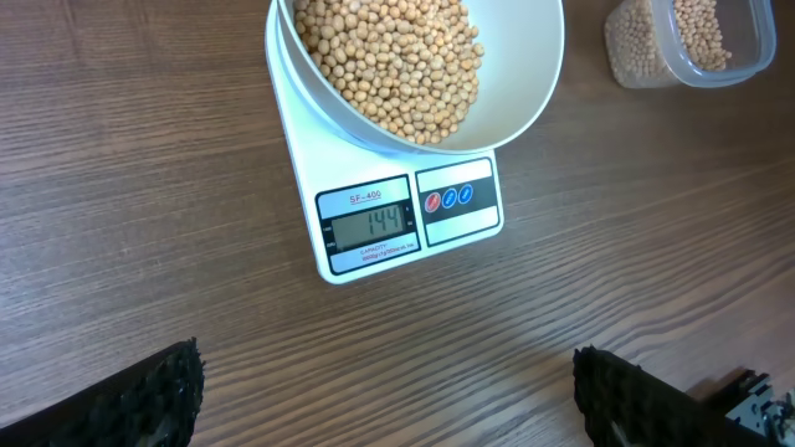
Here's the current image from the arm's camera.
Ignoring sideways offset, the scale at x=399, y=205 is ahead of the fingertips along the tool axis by 18.6 cm.
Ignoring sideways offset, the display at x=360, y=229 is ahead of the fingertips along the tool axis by 16.9 cm.
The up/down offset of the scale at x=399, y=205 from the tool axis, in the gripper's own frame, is 3.9 cm down.
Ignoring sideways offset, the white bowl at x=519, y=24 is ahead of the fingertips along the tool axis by 21.8 cm.
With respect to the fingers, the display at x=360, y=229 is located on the left.
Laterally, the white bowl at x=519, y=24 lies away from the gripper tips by 7.8 cm to the right.
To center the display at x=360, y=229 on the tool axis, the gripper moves 2.5 cm to the left and 4.9 cm down.
